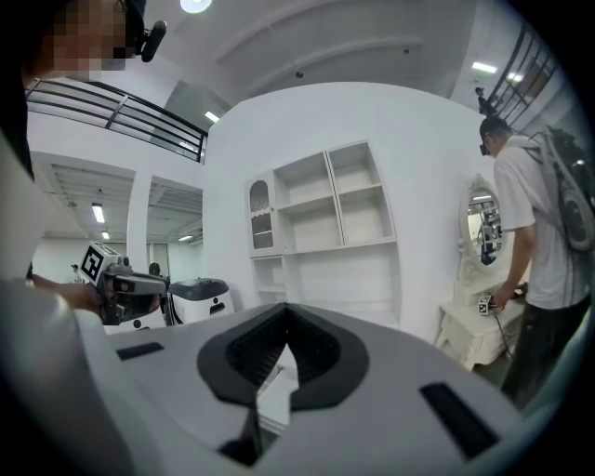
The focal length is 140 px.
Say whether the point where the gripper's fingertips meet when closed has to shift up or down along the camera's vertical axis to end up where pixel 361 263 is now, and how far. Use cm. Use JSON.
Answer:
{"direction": "down", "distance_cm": 13.1}

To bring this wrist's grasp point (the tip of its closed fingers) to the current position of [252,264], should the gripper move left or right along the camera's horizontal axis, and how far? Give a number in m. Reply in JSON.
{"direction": "left", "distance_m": 0.304}

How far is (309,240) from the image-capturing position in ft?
3.662

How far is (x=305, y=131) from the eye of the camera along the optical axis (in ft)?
3.718

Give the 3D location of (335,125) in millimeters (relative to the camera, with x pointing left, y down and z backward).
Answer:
(-375, -992, -1021)

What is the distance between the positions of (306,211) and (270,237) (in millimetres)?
358

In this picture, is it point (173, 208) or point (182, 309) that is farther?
point (173, 208)

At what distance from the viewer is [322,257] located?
1077mm

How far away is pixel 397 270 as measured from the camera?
2.242ft

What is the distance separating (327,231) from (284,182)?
54.7 centimetres

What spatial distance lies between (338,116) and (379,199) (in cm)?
89.0

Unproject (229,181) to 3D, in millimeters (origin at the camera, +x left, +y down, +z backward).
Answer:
(765, -679, -1543)

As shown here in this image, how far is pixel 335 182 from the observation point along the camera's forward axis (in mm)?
803

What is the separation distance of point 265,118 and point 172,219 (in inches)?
147.04

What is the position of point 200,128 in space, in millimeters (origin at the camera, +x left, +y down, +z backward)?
(1714, -2033, -1931)

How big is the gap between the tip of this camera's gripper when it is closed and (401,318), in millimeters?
931

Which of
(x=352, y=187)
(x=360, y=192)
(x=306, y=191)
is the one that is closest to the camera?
(x=360, y=192)

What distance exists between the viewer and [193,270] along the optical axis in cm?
509.9

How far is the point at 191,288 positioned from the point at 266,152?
146.4cm

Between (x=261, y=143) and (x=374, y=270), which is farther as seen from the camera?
(x=261, y=143)

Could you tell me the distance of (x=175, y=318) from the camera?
2.925 feet

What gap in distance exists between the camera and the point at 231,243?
149.2cm

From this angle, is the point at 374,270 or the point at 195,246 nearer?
the point at 374,270

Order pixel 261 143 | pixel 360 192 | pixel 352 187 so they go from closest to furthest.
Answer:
pixel 360 192 < pixel 352 187 < pixel 261 143

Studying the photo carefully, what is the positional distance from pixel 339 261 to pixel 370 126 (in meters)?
1.149

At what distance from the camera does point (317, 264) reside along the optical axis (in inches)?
42.90

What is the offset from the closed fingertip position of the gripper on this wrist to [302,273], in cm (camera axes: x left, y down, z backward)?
(-8.9, 24.3, -103.1)
